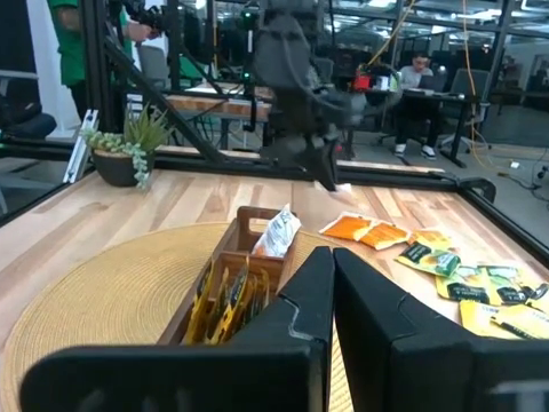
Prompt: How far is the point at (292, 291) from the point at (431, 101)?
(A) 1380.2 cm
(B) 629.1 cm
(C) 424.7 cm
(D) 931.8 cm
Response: C

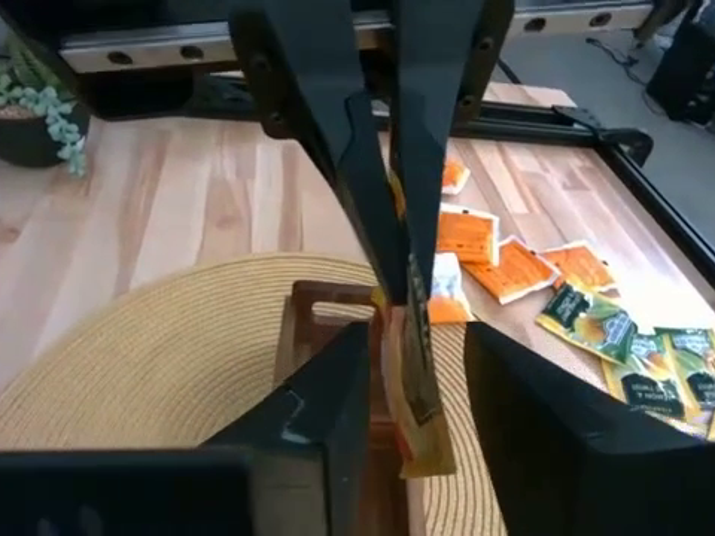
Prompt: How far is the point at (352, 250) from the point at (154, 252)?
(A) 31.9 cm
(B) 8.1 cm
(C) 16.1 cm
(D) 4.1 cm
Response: C

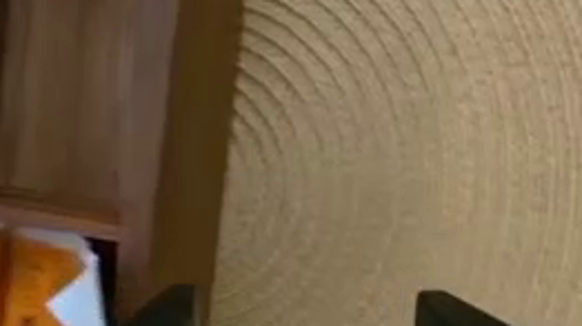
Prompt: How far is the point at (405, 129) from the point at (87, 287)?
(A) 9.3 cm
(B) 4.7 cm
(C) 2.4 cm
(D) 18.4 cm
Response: A

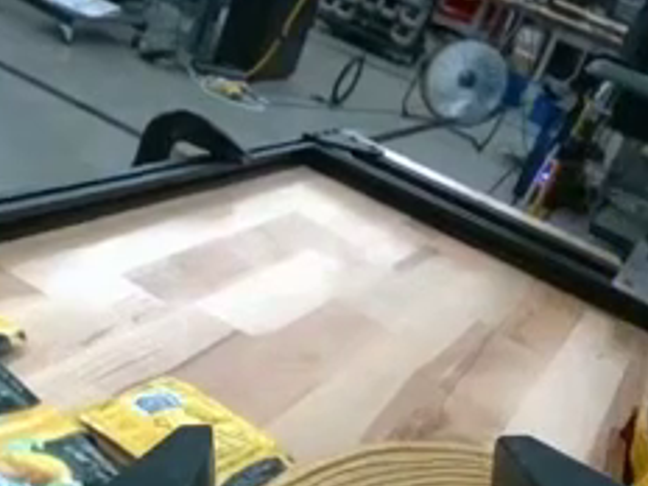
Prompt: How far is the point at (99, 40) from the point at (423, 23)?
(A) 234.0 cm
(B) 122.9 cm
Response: B

